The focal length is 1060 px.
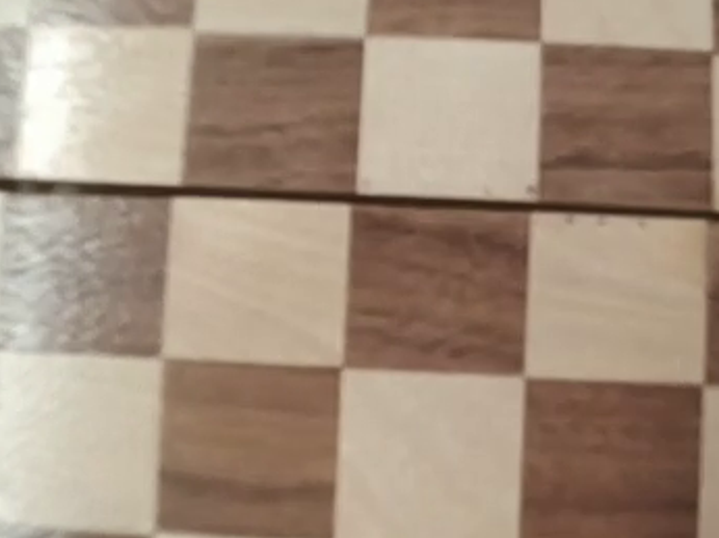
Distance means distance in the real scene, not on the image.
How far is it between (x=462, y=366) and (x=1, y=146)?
0.090 meters

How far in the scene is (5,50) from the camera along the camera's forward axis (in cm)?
18.8

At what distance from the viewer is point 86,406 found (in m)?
0.179

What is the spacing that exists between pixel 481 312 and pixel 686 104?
0.051m

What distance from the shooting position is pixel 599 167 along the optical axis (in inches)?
7.00

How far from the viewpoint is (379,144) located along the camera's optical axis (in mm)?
181

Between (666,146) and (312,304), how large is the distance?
2.62 inches

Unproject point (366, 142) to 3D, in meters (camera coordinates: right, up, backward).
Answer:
(0.001, 0.022, -0.181)

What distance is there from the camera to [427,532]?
0.570ft

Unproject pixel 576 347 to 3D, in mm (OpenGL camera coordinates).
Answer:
(36, -13, -175)

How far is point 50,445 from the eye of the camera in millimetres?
179

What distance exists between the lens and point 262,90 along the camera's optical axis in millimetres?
183

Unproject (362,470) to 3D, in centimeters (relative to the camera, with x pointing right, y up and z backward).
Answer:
(0.0, -3.4, -17.5)

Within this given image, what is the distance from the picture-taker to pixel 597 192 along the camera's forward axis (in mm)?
177

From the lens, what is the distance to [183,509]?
0.580 ft

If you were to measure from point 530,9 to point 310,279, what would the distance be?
0.200 ft

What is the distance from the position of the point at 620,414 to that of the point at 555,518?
0.067 feet
